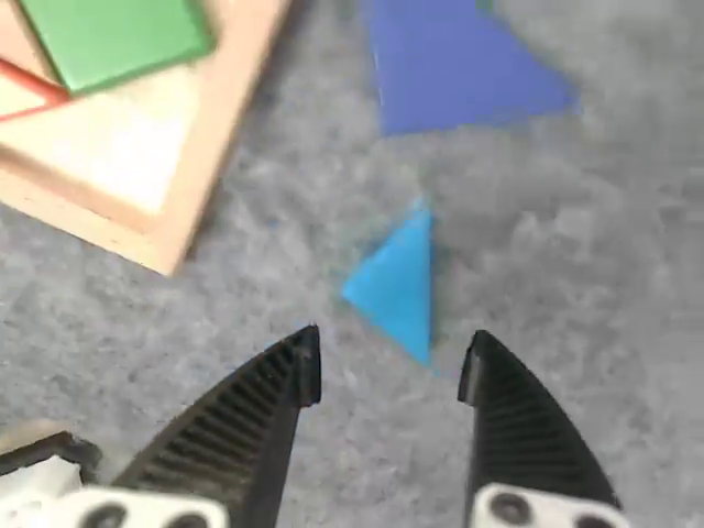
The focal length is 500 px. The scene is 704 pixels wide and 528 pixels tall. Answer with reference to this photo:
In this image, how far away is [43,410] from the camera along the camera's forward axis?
17.0 centimetres

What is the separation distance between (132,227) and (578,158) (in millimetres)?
120

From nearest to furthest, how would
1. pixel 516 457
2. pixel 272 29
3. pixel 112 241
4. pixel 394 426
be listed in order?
pixel 516 457 → pixel 272 29 → pixel 112 241 → pixel 394 426

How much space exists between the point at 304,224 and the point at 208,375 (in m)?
0.062

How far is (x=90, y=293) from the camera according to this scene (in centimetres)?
15.0

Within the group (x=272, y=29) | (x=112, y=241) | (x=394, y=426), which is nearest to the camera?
(x=272, y=29)

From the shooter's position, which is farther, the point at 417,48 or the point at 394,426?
the point at 394,426

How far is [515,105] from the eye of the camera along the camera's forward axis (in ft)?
0.409

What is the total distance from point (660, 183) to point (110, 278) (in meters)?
0.156

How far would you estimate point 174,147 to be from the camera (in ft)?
0.423

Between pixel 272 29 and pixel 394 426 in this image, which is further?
pixel 394 426

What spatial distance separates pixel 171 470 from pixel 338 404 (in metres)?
0.091

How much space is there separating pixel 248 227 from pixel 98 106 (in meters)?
0.047

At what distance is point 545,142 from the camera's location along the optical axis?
0.424 feet

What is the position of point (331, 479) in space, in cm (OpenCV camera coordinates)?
(-0.5, 8.0, 18.3)

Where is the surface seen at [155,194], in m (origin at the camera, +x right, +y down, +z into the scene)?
(-0.051, -0.017, 0.135)

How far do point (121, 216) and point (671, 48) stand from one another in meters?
0.145

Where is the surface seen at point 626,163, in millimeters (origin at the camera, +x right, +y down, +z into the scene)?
(74, -25, 132)

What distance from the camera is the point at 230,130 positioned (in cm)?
12.2

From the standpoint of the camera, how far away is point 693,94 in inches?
4.90

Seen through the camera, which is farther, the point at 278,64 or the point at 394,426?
the point at 394,426

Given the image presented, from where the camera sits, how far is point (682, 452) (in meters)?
0.176

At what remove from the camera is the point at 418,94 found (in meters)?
0.123
